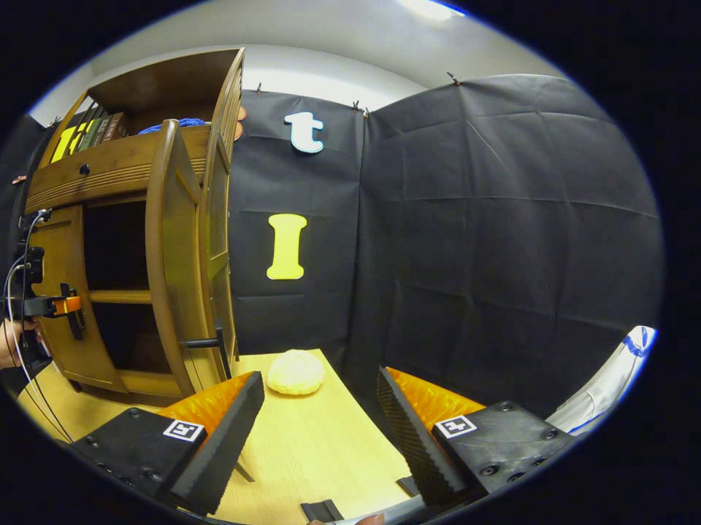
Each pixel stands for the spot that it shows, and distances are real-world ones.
Measure point [383, 263] to point [512, 289], straight line.
Answer:
57.5 cm.
checking depth order, point [169, 325] or point [260, 154] nearer the camera?
Answer:
Point [169, 325].
What depth does the camera see point [466, 331] at?
Answer:
70.3 cm.
